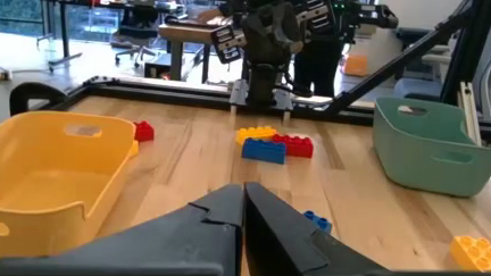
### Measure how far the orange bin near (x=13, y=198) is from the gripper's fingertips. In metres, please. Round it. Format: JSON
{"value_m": 0.37}

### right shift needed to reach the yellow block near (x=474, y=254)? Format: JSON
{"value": true}

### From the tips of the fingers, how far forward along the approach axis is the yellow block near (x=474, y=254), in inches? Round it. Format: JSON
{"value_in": 8}

